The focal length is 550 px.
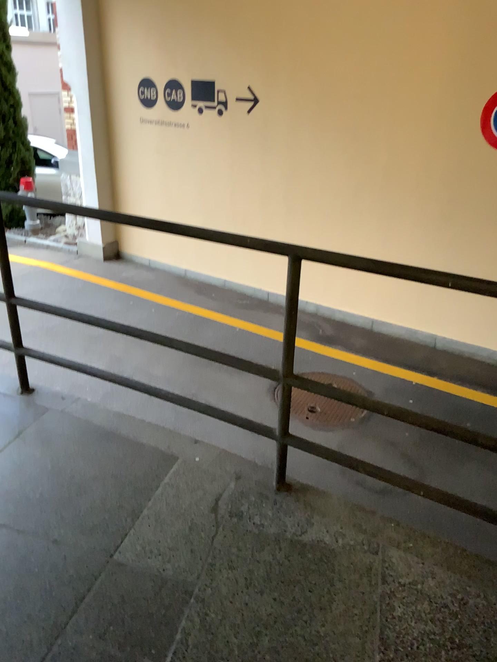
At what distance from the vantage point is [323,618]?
61.5 inches

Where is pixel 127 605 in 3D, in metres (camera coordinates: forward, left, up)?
(1.58, 0.35, -0.81)

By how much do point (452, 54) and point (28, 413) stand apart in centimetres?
404

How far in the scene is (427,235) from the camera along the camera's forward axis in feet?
16.1

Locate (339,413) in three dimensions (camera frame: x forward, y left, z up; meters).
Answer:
(4.16, -0.70, -0.68)

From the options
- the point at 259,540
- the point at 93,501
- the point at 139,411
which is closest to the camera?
the point at 259,540

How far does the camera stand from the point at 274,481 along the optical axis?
6.86ft

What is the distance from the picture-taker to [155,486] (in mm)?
2039

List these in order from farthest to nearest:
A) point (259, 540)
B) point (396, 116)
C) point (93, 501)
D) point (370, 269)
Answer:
point (396, 116) → point (93, 501) → point (259, 540) → point (370, 269)

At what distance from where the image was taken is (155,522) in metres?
1.87

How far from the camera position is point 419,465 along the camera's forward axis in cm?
350

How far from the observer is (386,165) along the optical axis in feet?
16.2

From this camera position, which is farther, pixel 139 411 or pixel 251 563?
pixel 139 411

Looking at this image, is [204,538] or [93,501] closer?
[204,538]

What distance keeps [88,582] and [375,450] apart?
8.03 feet

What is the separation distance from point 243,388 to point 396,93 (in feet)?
9.31

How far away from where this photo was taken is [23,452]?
7.21ft

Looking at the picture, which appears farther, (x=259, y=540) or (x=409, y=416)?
(x=259, y=540)

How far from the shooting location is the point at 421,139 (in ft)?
15.2

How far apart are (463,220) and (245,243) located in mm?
3486

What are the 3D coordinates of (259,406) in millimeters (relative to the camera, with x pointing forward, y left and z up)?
(4215, -87, -633)

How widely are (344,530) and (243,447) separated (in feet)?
5.34

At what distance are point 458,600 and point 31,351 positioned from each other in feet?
6.11
